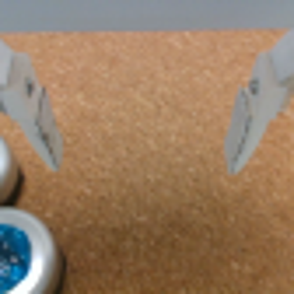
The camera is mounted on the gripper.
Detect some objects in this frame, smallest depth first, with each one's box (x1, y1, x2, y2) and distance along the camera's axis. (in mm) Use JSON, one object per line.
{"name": "round silver metal container", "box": [0, 206, 63, 294], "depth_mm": 213}
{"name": "round silver metal container", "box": [0, 136, 21, 203], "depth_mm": 246}

